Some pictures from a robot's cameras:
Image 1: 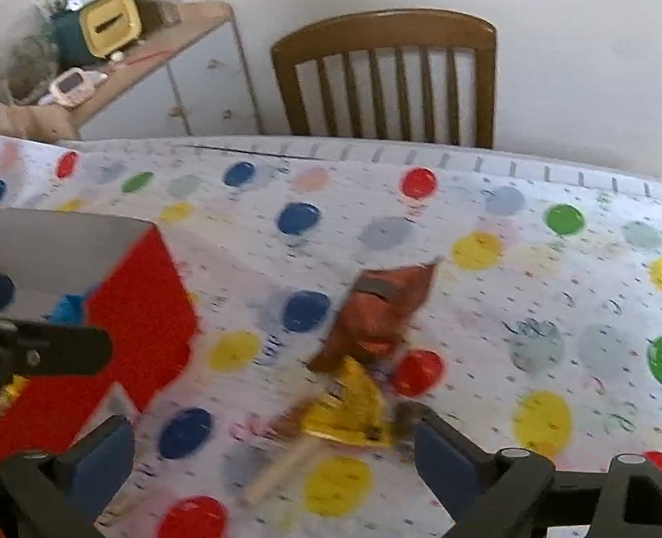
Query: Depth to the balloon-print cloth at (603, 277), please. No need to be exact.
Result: about 40 centimeters
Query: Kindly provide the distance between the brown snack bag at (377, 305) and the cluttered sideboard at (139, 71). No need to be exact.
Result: about 83 centimeters
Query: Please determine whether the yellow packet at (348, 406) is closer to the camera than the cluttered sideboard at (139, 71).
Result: yes
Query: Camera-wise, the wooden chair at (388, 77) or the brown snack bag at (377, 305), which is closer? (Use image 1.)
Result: the brown snack bag
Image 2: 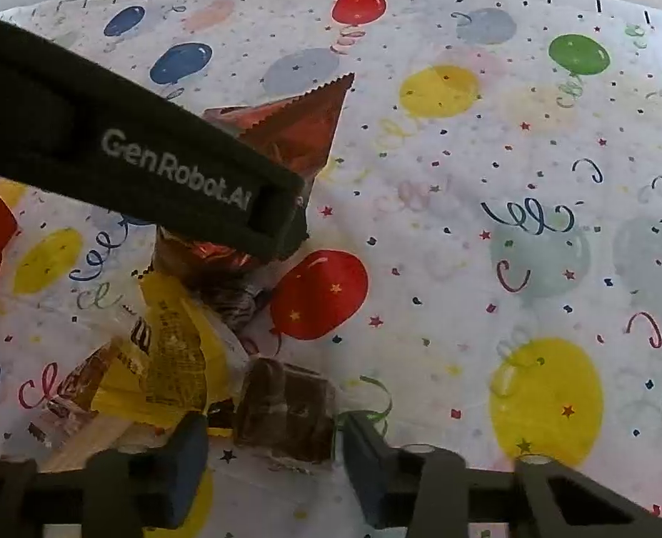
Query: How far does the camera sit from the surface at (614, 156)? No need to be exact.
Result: about 23 centimeters
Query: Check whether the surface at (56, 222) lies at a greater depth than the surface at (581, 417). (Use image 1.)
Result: yes
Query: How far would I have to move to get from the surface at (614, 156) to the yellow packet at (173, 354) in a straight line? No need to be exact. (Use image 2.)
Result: about 21 centimeters
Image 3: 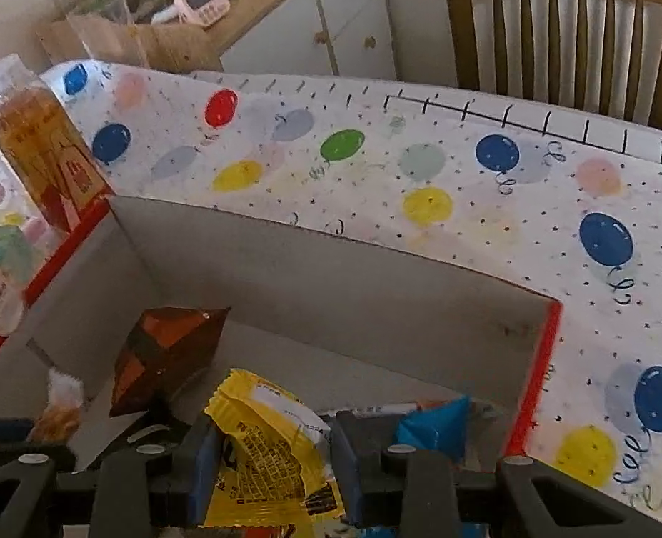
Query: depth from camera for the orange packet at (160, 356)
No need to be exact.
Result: about 27 centimeters
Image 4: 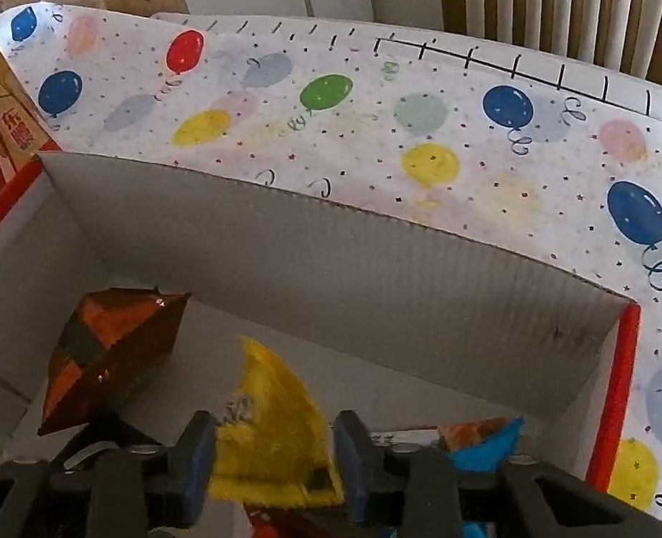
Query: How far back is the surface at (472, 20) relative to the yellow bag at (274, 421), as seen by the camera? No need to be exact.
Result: about 66 centimeters
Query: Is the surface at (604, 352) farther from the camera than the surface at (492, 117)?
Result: no
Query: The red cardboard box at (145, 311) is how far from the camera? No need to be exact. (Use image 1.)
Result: about 36 centimeters
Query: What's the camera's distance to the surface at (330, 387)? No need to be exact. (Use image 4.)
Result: about 25 centimeters
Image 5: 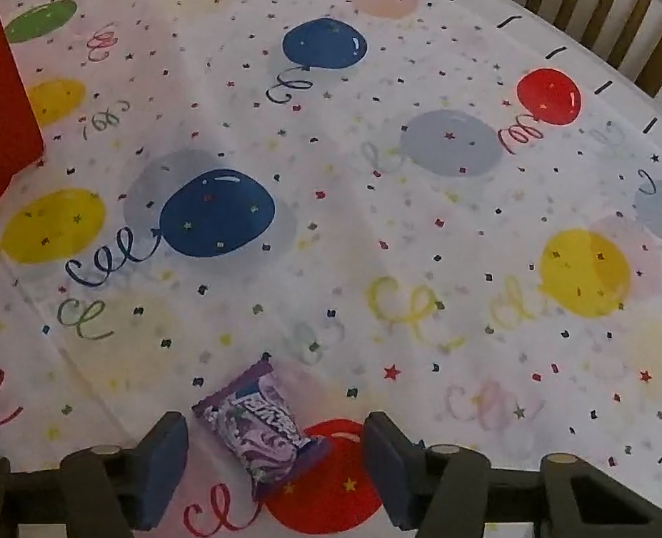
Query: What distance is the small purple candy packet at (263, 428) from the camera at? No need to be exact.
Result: about 15 centimeters
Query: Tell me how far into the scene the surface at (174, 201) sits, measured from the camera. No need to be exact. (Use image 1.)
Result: about 58 centimeters
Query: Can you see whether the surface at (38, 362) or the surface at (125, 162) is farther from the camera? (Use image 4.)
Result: the surface at (38, 362)
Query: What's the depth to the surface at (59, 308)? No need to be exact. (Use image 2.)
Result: about 22 centimeters
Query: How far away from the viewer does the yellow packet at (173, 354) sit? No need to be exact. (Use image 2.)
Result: about 16 centimeters
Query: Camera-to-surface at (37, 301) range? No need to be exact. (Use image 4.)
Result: about 26 centimeters
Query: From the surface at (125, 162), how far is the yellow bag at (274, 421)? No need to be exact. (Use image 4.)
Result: about 14 centimeters
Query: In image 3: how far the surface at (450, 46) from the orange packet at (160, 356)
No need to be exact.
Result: about 104 centimeters
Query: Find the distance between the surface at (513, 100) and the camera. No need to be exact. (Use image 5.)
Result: about 27 centimeters
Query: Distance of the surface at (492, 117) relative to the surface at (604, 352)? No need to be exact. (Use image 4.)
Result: about 24 centimeters
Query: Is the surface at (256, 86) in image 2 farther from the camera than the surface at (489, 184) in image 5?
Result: yes
